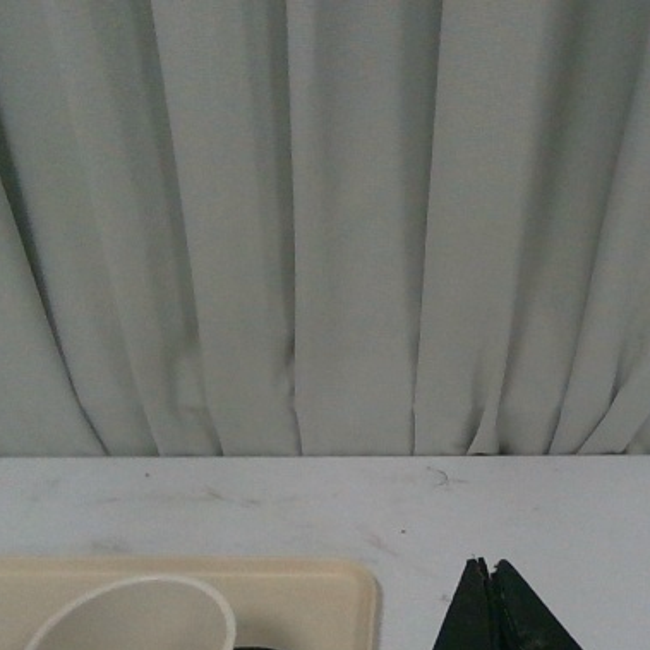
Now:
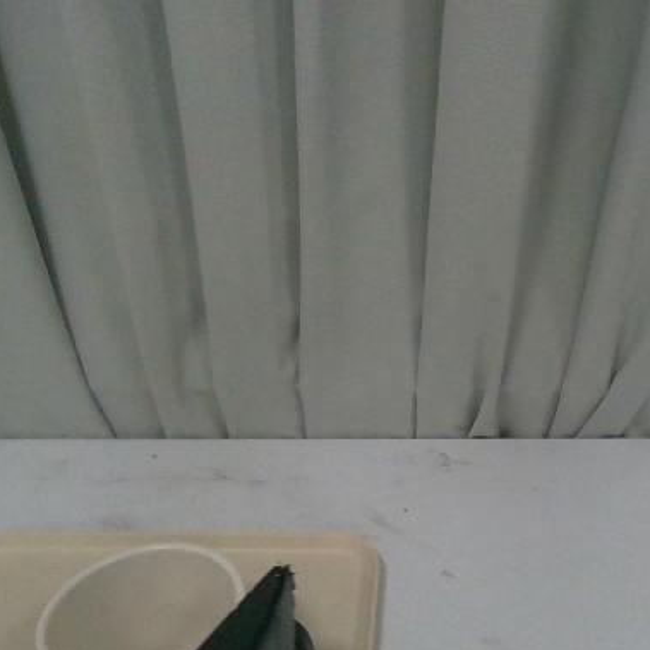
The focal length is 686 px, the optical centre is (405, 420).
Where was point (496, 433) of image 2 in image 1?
[496, 450]
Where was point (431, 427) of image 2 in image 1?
[429, 445]
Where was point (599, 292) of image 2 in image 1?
[601, 308]
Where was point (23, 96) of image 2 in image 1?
[10, 110]
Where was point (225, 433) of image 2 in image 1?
[219, 451]
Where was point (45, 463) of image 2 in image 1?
[34, 482]
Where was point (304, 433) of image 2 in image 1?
[299, 450]
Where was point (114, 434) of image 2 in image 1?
[106, 452]
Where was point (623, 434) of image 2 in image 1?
[625, 451]
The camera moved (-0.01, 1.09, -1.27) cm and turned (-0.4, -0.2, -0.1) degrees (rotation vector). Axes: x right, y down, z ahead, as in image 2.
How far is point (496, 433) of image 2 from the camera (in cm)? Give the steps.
In image 1: (496, 450)
Lens distortion: small
Corrected for the turn = (496, 450) rotated by (0.4, 0.2, 0.1) degrees = (498, 445)
Shift in y = 445 - 433 = 12 px
Pixels from centre = 445 - 420 = 25 px
Depth = (focal length * move down - pixels from centre * move ahead) / shift = (686 * 1.09 - 25 * (-1.27)) / 12 = (747.74 - (-31.75)) / 12 = 779.49 / 12 = 65.0 cm
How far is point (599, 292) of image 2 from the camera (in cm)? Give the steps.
In image 1: (601, 308)
Lens distortion: small
Corrected for the turn = (601, 308) rotated by (0.4, 0.2, 0.1) degrees = (604, 303)
Shift in y = 303 - 292 = 11 px
Pixels from centre = 303 - 420 = -117 px
Depth = (focal length * move down - pixels from centre * move ahead) / shift = (686 * 1.09 - (-117) * (-1.27)) / 11 = (747.74 - 148.59) / 11 = 599.15 / 11 = 54.5 cm
